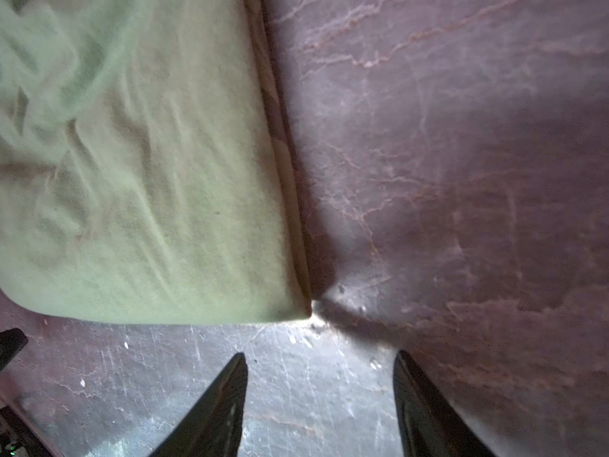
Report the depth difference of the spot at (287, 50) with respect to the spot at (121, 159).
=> -0.027m.
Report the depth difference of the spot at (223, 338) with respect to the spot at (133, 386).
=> -0.060m.
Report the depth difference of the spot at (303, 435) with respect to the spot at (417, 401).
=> 0.053m.
